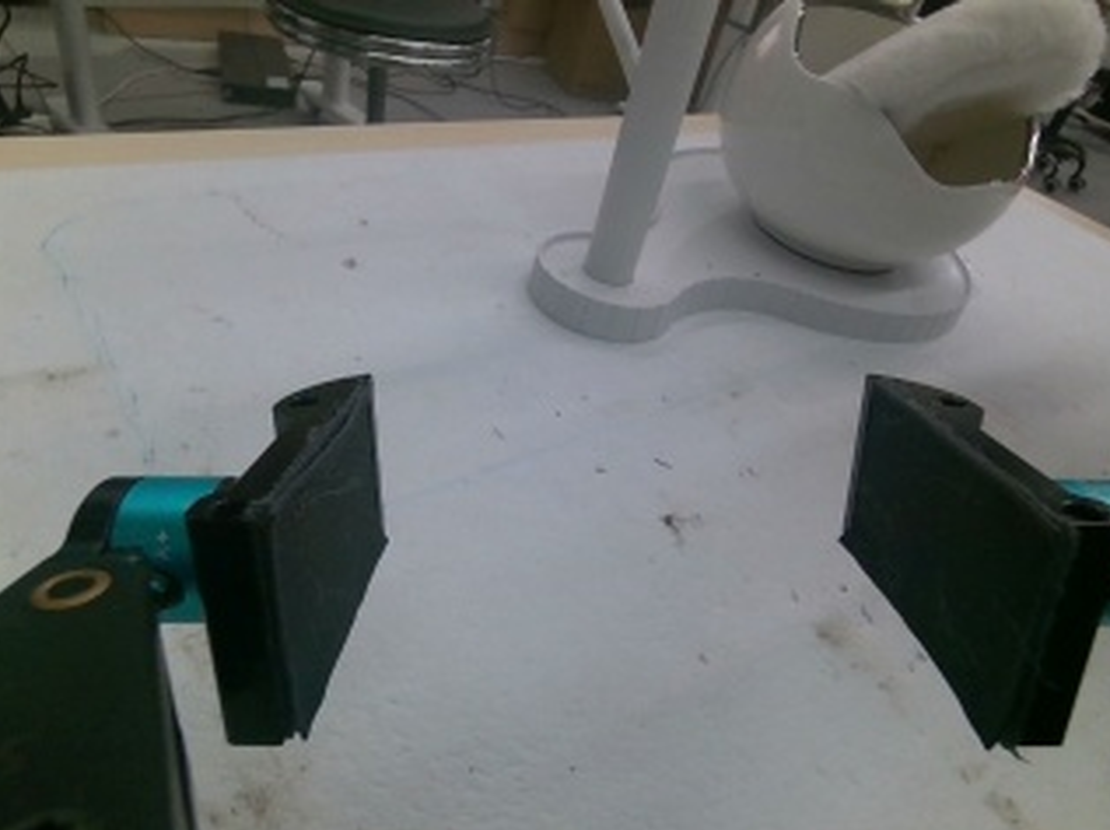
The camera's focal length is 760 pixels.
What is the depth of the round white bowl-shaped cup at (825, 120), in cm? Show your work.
Real size ≈ 12.3 cm
Opposite edges: (743, 56), (975, 237)
Size in the image = √((975 − 743)² + (237 − 56)²) = 294 px
Distance from the camera = focal length × real size / size in the image = 760 × 12.3 / 294 = 31.8 cm
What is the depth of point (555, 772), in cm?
15.5
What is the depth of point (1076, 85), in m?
0.294
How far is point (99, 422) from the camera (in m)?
0.199
